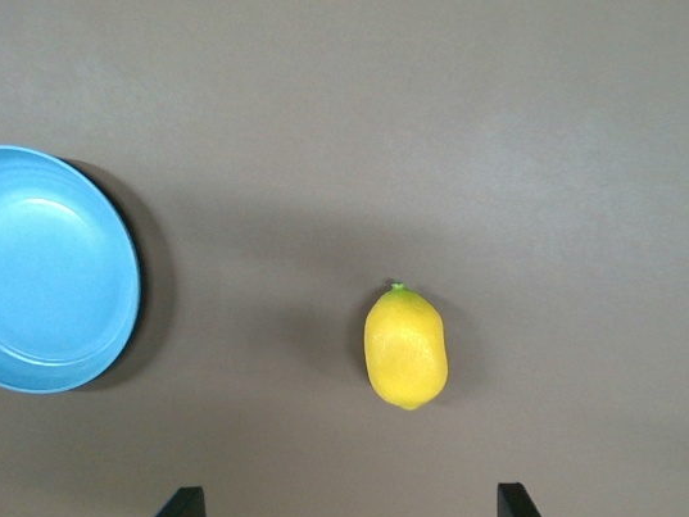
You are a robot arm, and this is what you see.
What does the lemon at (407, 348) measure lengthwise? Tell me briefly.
End to end, the lemon at (407, 348) spans about 9.2 cm.

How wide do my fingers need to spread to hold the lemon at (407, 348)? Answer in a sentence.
The real-world width of the lemon at (407, 348) is close to 5.7 cm.

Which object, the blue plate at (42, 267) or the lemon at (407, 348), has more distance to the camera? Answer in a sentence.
Of the blue plate at (42, 267) and the lemon at (407, 348), the one sitting further away is the blue plate.

